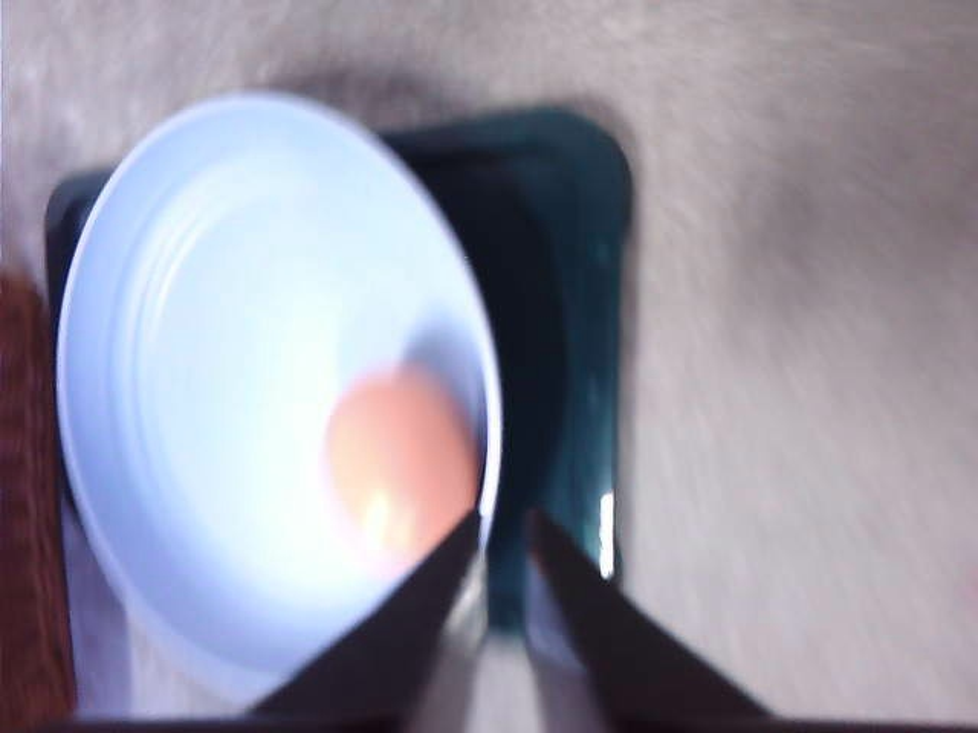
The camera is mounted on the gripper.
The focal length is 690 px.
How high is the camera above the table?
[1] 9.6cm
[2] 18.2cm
2

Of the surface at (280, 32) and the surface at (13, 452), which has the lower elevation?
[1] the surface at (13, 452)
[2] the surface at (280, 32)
2

